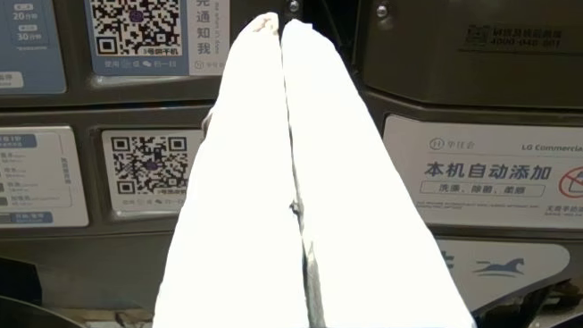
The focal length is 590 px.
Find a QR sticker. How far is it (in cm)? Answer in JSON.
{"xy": [137, 1], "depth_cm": 40.7}
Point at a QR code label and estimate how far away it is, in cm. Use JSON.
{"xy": [148, 155], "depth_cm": 47.6}
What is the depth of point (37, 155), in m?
0.466
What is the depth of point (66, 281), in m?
0.562
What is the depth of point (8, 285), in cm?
57.1
